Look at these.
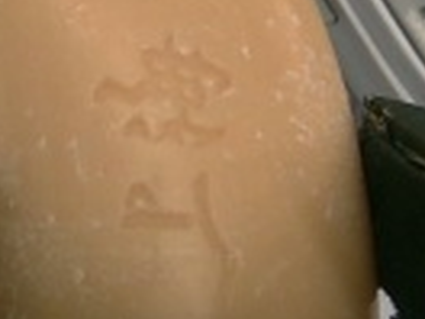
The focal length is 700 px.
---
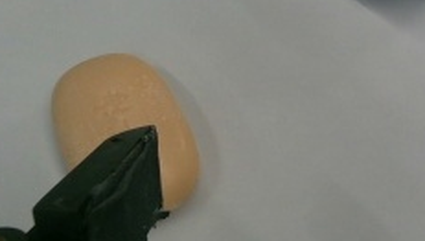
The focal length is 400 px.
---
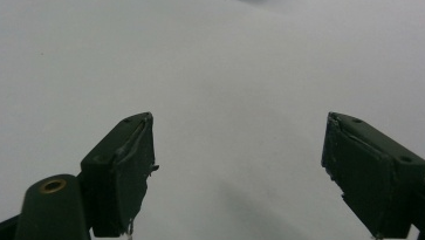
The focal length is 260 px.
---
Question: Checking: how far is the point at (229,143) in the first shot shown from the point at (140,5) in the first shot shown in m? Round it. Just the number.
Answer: 0.02

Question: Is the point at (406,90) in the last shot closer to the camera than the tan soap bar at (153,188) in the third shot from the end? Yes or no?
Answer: no

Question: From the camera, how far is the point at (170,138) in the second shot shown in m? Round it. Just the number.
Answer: 0.19

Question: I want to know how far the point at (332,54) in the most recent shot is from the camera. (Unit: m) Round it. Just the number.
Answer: 0.23

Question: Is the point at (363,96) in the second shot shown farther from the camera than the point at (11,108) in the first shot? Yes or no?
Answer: yes

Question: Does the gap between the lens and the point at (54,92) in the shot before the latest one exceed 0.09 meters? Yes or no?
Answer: yes

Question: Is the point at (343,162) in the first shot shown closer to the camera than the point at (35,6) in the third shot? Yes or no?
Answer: yes

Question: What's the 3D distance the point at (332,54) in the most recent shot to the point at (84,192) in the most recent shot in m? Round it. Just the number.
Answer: 0.23

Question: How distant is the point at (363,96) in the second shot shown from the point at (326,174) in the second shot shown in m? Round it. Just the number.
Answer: 0.05

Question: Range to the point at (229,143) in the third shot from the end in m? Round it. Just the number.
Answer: 0.08

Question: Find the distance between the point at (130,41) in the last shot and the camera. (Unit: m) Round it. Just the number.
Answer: 0.23

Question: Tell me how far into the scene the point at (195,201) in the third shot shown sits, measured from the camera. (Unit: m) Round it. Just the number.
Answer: 0.15

